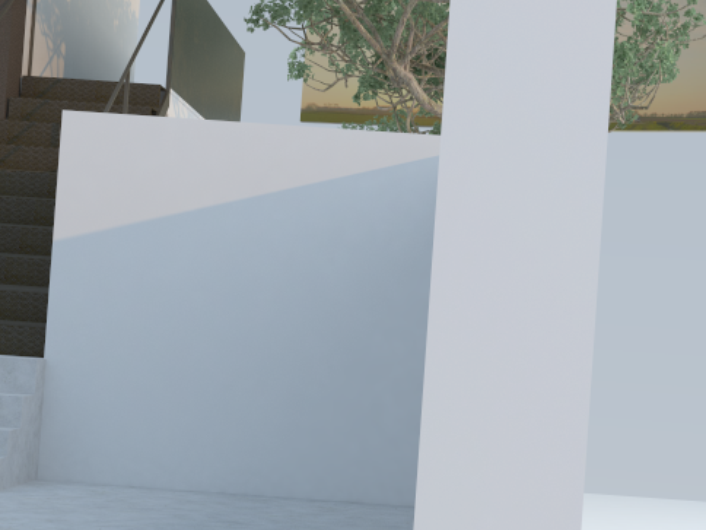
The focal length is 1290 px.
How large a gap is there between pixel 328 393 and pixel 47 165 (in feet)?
10.6

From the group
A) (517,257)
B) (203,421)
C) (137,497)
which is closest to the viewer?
(517,257)

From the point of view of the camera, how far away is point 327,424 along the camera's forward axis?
25.5 ft

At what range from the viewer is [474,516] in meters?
3.69

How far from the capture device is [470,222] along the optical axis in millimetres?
3748

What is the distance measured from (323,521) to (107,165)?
2655 mm

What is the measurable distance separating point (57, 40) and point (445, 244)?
839 centimetres

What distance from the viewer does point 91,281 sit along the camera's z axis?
7946mm

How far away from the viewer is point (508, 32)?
3.78m

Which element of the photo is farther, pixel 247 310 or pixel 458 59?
pixel 247 310

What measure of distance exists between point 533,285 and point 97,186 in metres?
4.77

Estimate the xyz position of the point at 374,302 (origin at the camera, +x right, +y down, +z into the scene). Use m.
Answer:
(0.13, 0.23, 7.79)

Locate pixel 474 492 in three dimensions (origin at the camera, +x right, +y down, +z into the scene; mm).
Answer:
(353, 660, 3695)

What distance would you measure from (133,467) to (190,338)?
86 cm

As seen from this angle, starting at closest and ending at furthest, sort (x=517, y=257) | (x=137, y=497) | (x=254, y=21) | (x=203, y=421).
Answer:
(x=517, y=257) < (x=137, y=497) < (x=203, y=421) < (x=254, y=21)

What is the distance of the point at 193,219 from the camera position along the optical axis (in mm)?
7921

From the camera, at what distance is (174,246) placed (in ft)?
26.0

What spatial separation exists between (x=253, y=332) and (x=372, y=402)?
84cm

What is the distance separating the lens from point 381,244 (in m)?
7.81

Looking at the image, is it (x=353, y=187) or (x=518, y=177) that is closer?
(x=518, y=177)

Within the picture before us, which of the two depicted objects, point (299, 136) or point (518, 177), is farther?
point (299, 136)

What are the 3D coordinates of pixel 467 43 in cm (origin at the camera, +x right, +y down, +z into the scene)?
(34, -65, 379)

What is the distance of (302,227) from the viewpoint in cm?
786
